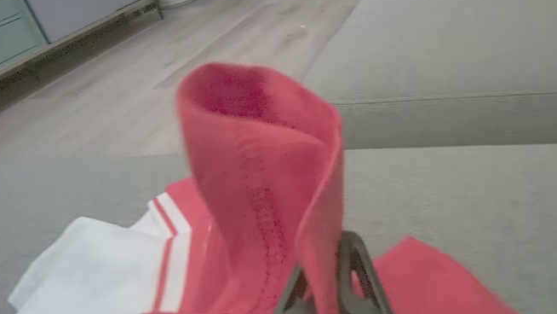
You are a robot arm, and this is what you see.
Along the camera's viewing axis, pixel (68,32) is 7.9 ft out.
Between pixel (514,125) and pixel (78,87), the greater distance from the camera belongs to pixel (78,87).
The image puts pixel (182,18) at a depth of 9.7 ft.
